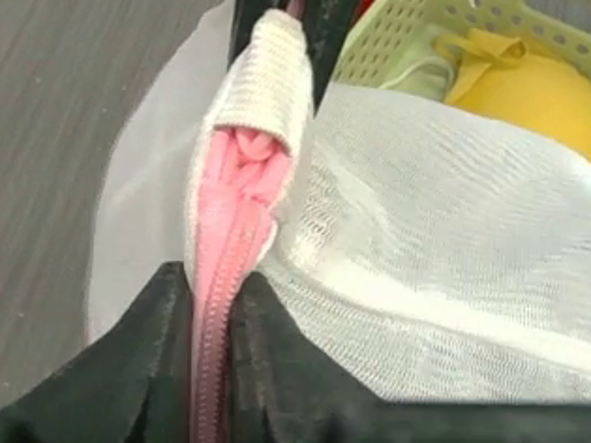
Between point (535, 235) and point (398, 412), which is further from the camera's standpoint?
point (535, 235)

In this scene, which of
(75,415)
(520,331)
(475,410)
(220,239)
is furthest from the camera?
(520,331)

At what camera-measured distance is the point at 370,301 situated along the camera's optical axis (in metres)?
0.167

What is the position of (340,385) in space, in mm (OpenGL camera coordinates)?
(5, -18, -92)

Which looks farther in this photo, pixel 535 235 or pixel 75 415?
pixel 535 235

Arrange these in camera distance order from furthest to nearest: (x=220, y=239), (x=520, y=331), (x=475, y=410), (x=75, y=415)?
(x=520, y=331), (x=220, y=239), (x=75, y=415), (x=475, y=410)

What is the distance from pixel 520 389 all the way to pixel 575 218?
47mm

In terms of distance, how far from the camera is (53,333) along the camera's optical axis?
48.1cm

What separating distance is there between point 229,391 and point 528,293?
0.095m

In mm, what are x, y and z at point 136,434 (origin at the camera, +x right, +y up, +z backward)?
(-15, -20, -75)

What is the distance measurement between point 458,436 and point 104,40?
0.581m

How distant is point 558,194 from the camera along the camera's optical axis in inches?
7.81

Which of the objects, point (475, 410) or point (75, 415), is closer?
point (475, 410)

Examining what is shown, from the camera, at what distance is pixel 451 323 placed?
173 mm

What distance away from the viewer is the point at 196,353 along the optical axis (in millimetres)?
118

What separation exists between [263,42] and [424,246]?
0.066m

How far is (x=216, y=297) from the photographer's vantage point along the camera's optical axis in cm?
12.1

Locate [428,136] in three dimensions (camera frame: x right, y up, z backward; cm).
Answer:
(3.1, 2.1, -19.7)

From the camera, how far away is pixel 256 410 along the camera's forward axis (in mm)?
85

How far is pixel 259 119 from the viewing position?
0.430 feet

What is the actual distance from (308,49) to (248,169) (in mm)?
28

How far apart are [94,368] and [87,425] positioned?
18mm

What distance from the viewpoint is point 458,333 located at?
0.173m
